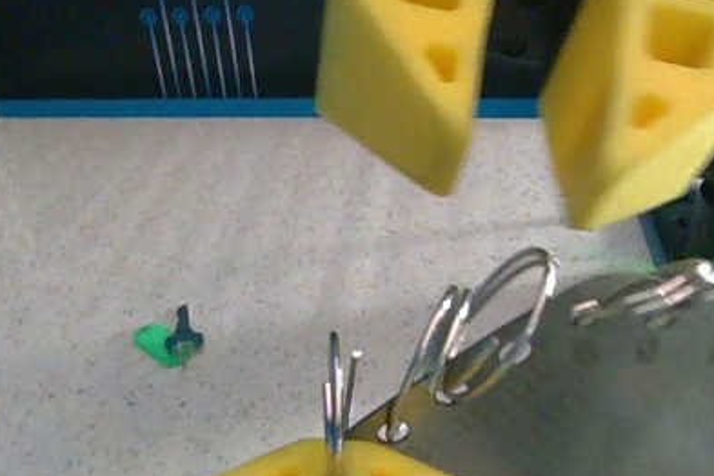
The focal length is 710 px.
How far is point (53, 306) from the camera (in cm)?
50.2
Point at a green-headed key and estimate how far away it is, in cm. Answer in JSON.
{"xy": [169, 340], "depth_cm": 45.7}
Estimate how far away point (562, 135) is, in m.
0.131
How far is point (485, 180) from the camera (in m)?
0.596
